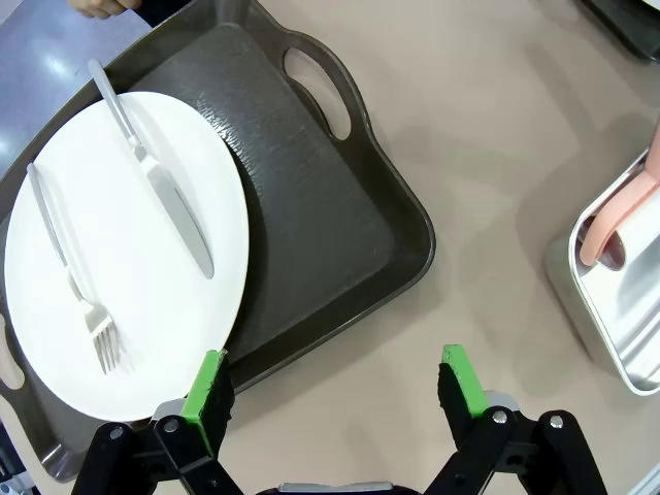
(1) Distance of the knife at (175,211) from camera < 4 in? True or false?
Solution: false
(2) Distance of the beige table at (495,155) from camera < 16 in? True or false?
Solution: true
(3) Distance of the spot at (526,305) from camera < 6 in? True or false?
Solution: false
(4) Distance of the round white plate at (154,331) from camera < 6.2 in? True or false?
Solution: false
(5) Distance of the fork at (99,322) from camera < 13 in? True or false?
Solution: true
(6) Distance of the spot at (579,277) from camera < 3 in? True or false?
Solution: false
